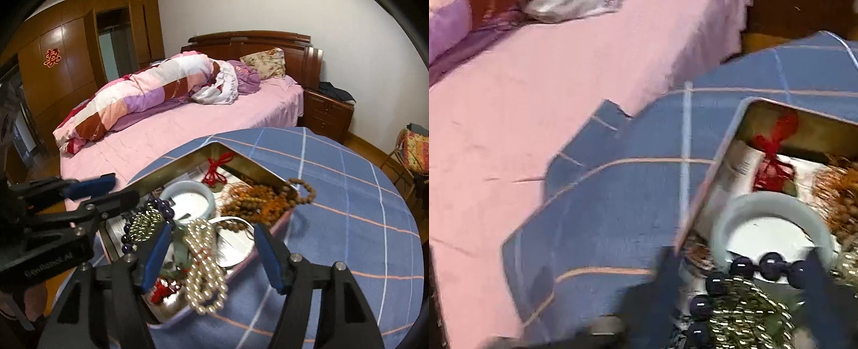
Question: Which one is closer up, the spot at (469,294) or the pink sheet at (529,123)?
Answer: The spot at (469,294).

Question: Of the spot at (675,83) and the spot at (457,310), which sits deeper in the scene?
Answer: The spot at (675,83).

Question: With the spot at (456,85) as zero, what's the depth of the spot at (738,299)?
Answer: About -0.527 m.

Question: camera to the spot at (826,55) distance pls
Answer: About 0.340 m.

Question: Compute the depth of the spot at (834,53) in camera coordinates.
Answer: About 0.340 m.

